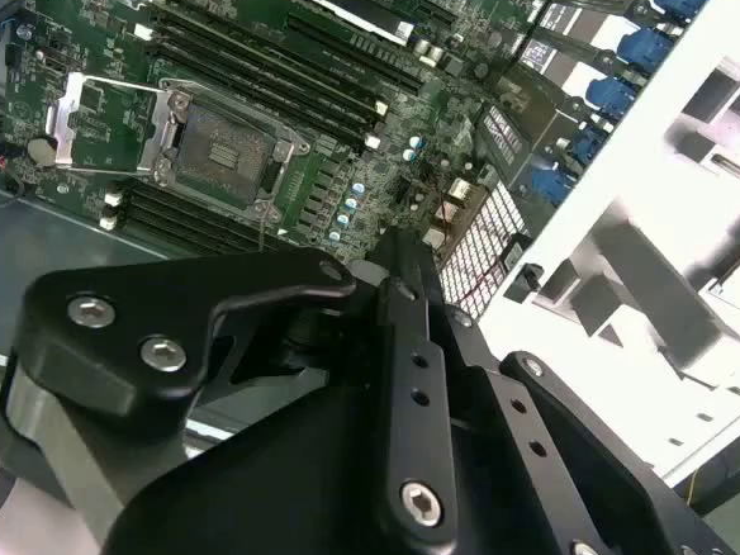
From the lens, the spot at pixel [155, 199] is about 36 centimetres away.
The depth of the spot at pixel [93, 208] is 37 centimetres.
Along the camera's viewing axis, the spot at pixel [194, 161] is 34 centimetres out.
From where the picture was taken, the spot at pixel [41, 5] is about 30 centimetres away.
